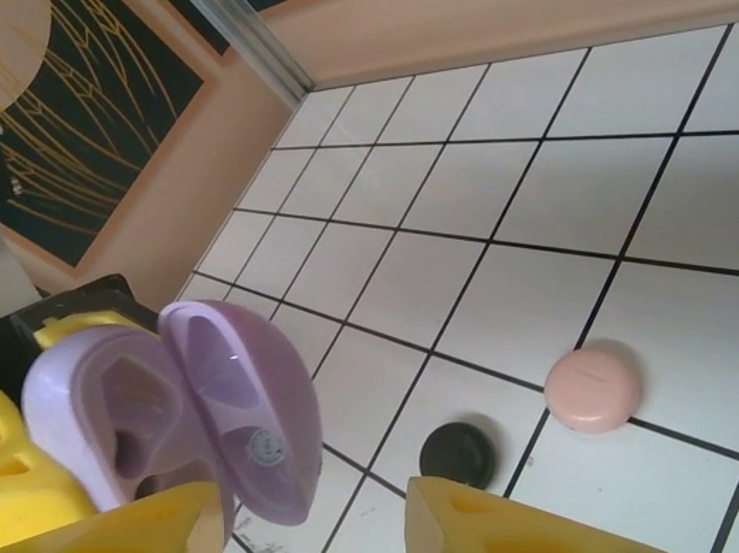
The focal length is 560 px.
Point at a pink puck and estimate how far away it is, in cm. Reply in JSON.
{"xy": [593, 389], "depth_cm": 31.1}
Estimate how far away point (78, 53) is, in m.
0.669
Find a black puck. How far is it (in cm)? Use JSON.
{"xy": [458, 453], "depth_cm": 34.7}
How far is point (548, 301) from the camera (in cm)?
37.7
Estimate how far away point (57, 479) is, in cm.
9.6
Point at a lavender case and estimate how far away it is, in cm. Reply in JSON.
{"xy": [142, 413], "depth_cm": 9.8}
